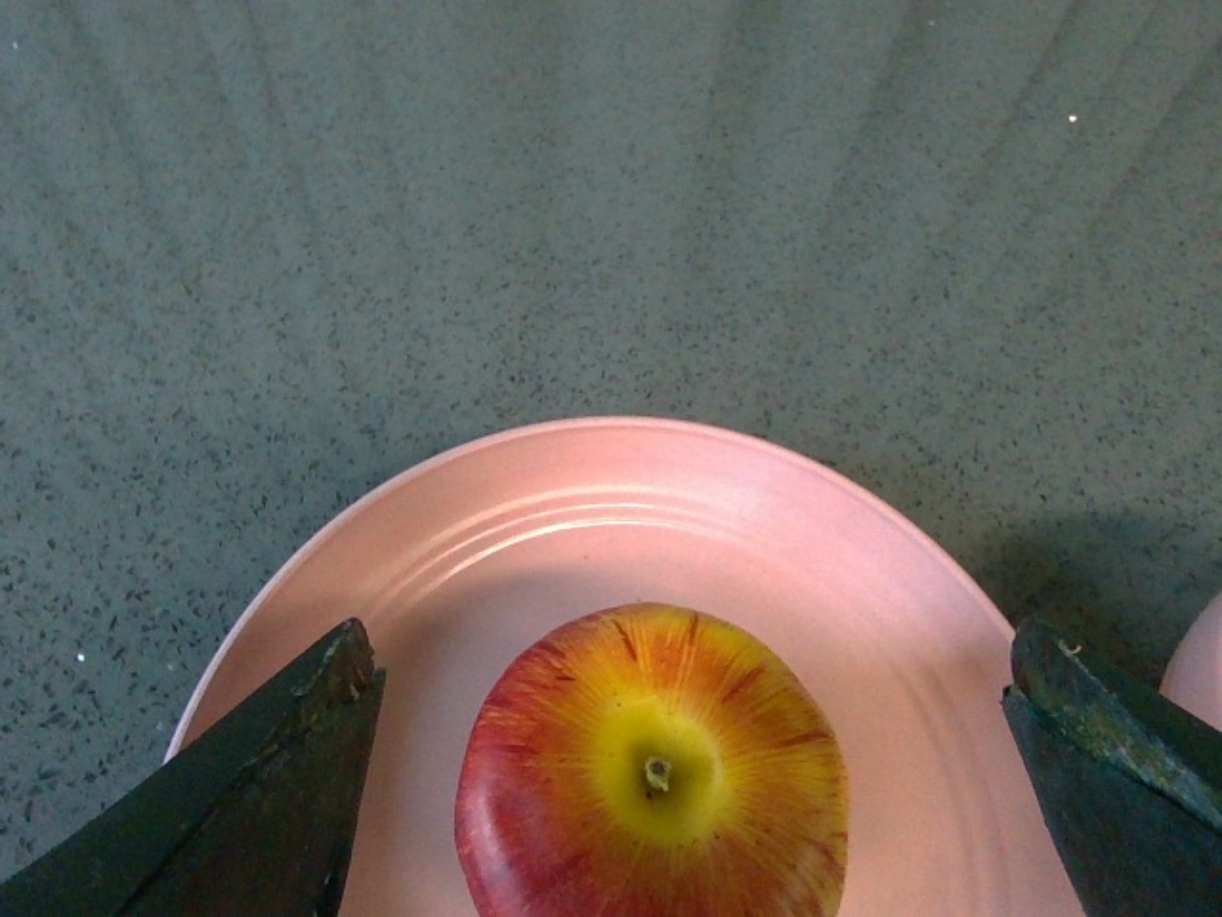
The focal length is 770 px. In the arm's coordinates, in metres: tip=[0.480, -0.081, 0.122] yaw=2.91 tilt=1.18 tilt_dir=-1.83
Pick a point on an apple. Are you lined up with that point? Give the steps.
Apple: pixel (652, 788)
Going straight down, the gripper lands at: (646, 711)
Error right in the image ≈ 0.001 m
Error up in the image ≈ -0.011 m
Image right, in the arm's axes = (cos(yaw), sin(yaw)) = (cos(2.91), sin(2.91)) = (-0.973, 0.230)
Image up, in the arm's axes = (-sin(yaw), cos(yaw)) = (-0.230, -0.973)
Move = error right × image right + error up × image up = 0.001 × (-0.973, 0.230) + (-0.011) × (-0.230, -0.973) = (0.002, 0.011) m
Goal = tip + move = (0.480, -0.081) + (0.002, 0.011) = (0.482, -0.070) m
Distance to move = √(0.002² + 0.011²) = 0.011 m
Lined up (within 0.02 m)? 0.011 < 0.02, so yes
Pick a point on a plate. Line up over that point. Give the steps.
Plate: pixel (573, 518)
Going straight down, the gripper lands at: (646, 711)
Error right in the image ≈ -0.012 m
Error up in the image ≈ 0.074 m
Image right, in the arm's axes = (cos(yaw), sin(yaw)) = (cos(2.91), sin(2.91)) = (-0.973, 0.230)
Image up, in the arm's axes = (-sin(yaw), cos(yaw)) = (-0.230, -0.973)
Move = error right × image right + error up × image up = -0.012 × (-0.973, 0.230) + 0.074 × (-0.230, -0.973) = (-0.005, -0.075) m
Goal = tip + move = (0.480, -0.081) + (-0.005, -0.075) = (0.475, -0.156) m
Distance to move = √((-0.005)² + (-0.075)²) = 0.075 m
Lined up to begin with (within 0.02 m)? 0.075 ≥ 0.02, so no
